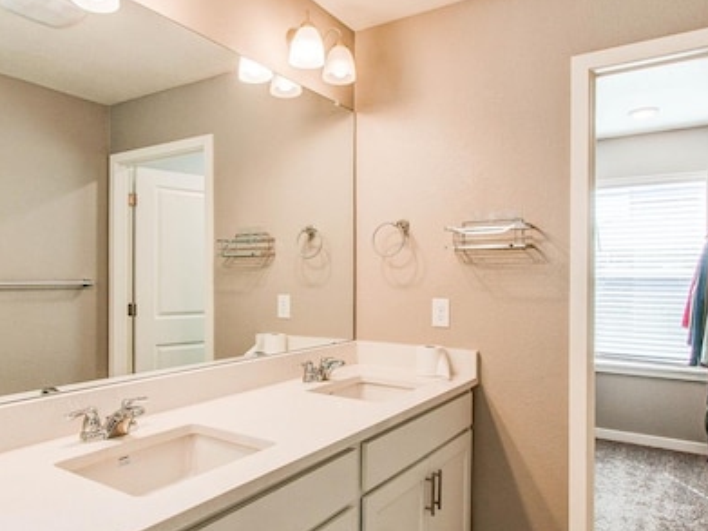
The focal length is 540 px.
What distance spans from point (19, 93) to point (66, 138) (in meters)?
0.16

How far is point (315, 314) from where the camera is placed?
2.38m

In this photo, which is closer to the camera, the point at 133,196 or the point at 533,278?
the point at 133,196

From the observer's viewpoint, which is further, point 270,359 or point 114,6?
point 270,359

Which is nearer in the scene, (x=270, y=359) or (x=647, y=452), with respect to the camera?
(x=270, y=359)

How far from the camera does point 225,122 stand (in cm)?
199

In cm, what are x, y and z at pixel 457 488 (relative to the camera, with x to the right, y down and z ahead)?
(39, 86, 210)

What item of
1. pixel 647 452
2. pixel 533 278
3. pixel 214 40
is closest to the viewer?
pixel 214 40

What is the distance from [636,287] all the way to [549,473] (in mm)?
2881

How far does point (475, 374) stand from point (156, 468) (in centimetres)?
133

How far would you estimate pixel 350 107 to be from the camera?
101 inches

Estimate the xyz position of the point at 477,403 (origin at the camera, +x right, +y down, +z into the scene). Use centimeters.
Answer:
(50, 57, 226)

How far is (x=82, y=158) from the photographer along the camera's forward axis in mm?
1473

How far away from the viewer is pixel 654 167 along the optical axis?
4.44 meters

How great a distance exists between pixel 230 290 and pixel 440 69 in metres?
1.30

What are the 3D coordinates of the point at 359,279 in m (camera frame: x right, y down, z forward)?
(0.02, 0.07, 2.56)

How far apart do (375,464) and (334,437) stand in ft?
0.76

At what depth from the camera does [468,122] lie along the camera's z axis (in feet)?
7.57

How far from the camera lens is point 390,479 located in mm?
1613

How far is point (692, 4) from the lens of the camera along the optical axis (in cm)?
195

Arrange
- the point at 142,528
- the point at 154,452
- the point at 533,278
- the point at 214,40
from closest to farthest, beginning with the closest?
the point at 142,528 < the point at 154,452 < the point at 214,40 < the point at 533,278

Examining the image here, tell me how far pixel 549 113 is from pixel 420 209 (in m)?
0.62

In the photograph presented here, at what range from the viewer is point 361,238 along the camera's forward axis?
2.56 metres
